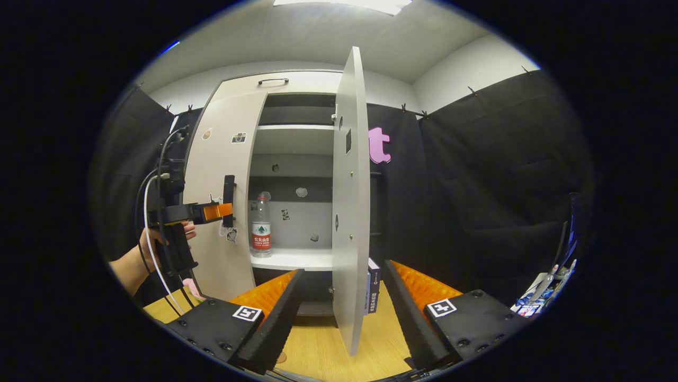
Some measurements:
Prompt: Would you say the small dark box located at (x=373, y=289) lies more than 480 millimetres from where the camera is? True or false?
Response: True.

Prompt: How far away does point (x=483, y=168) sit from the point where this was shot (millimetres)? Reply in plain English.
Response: The z-distance from the camera to point (x=483, y=168) is 692 millimetres.

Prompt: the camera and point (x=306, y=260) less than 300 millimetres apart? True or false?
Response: False.

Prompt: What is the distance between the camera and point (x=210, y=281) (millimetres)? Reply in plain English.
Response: Point (x=210, y=281) is at a depth of 386 millimetres.

